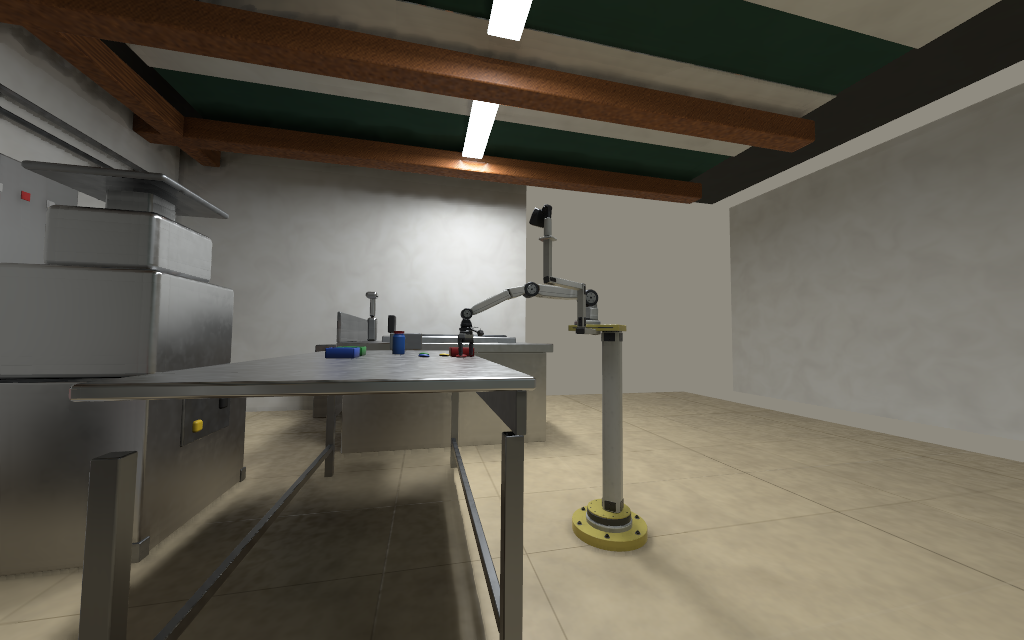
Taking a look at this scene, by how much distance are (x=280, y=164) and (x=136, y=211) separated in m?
3.555

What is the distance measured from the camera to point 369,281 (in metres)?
4.906

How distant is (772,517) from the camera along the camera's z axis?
193.6 cm

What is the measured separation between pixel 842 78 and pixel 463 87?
346.4 centimetres

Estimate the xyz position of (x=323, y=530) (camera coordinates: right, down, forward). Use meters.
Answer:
(-0.921, 1.028, 1.761)

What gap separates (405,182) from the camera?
5080 mm

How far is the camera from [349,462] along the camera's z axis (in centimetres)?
271.8

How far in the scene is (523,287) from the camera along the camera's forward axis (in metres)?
1.787

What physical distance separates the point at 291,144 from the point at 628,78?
3.646 metres

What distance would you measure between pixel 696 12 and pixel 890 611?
11.729 ft

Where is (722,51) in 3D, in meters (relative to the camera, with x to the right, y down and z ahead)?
(1.761, -2.246, 3.016)

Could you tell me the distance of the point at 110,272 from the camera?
161.0 centimetres

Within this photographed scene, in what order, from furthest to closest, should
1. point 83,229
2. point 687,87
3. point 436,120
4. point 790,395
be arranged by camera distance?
point 790,395
point 436,120
point 687,87
point 83,229

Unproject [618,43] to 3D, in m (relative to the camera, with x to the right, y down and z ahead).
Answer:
(0.870, -2.258, 2.945)

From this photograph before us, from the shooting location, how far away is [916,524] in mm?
1876

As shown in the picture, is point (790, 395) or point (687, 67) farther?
point (790, 395)

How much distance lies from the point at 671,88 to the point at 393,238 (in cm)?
369.2

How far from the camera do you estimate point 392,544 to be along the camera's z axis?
164.8 cm

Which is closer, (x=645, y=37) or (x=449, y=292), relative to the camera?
(x=645, y=37)

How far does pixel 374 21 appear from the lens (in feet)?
8.969

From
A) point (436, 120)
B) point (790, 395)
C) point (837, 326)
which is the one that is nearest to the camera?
point (436, 120)

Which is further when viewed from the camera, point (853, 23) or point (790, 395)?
point (790, 395)

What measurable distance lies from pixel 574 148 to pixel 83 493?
16.207 feet
